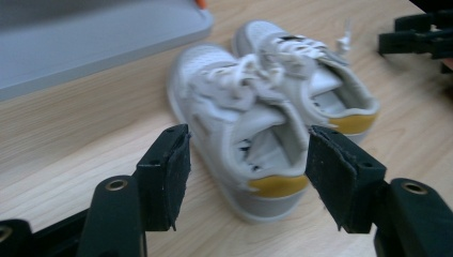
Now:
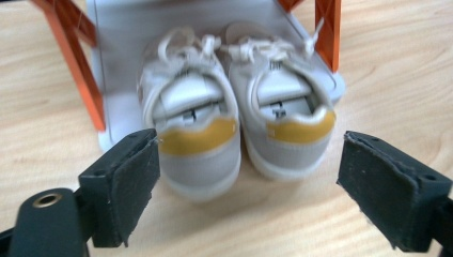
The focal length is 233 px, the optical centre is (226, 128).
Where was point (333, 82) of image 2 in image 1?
[202, 18]
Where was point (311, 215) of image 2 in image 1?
hidden
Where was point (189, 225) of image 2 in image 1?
[54, 153]
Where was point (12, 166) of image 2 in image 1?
out of view
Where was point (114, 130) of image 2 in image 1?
out of view
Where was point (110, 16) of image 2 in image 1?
out of view
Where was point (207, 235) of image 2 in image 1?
[74, 158]
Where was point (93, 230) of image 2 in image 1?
on the gripper
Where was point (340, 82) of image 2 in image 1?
[207, 17]
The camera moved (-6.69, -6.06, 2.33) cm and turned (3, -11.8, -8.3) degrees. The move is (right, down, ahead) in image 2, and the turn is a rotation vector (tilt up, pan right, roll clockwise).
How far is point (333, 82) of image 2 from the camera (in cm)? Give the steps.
Match in image 1: (202, 18)
Lens distortion: small
With the camera's turn undone = (202, 18) rotated by (-3, 11.8, 8.3) degrees = (265, 33)
Parallax in x = 265 − 333 = -68 px
Pixels from centre = 265 − 226 = 39 px
Depth = (focal length × move right − pixels from centre × move ahead) / parallax = (233 × (-6.69) − 39 × 2.33) / (-68) = (-1558.77 − 90.87) / (-68) = -1649.64 / (-68) = 24.3 cm
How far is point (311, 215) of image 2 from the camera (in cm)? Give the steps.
Match in image 1: hidden, so can't triangulate
Depth by eye ≈ 18.2 cm
